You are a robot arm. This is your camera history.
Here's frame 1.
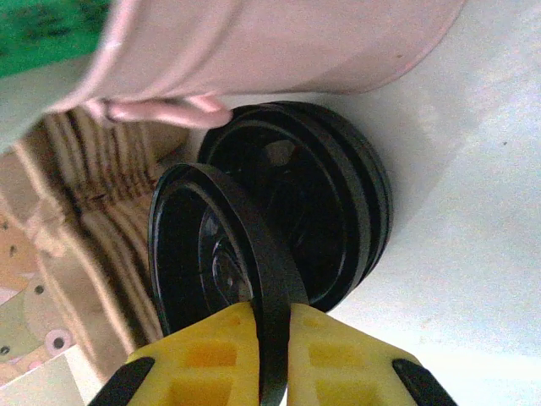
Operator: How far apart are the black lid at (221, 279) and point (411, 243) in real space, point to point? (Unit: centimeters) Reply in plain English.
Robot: As the crow flies, the black lid at (221, 279) to point (411, 243) is 8.3 centimetres.
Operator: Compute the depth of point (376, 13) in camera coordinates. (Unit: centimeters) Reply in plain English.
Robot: From the viewpoint of this photo, point (376, 13) is 7.7 centimetres away.
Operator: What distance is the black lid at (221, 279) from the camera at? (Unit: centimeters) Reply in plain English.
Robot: The black lid at (221, 279) is at a depth of 14.4 centimetres.
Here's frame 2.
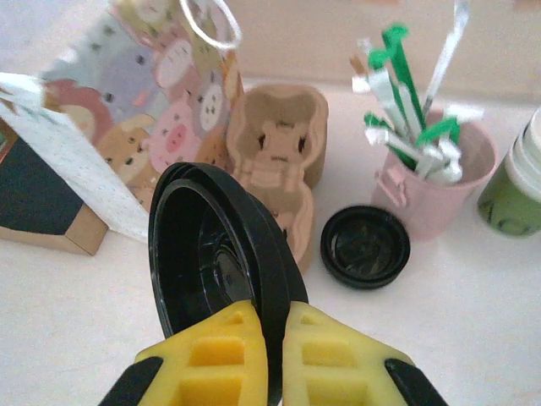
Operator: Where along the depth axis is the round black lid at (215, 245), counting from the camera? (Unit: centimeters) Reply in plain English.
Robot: Measured from the camera, the round black lid at (215, 245) is 14.4 centimetres away.
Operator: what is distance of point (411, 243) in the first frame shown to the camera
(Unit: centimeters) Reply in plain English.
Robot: Relative to the camera, point (411, 243) in the first frame shown sits at a depth of 14.2 centimetres.
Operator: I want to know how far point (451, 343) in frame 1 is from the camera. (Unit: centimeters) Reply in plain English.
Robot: Relative to the camera, point (451, 343) in frame 1 sits at a depth of 14.1 centimetres.
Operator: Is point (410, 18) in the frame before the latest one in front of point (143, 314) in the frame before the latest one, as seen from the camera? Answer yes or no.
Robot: yes
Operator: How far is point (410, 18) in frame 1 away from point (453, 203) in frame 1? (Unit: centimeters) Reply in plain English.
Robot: The direct distance between point (410, 18) in frame 1 and point (453, 203) in frame 1 works out to 7.0 centimetres.
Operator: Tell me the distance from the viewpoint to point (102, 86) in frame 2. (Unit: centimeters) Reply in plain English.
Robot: Seen from the camera, point (102, 86) in frame 2 lies at a depth of 20.4 centimetres.
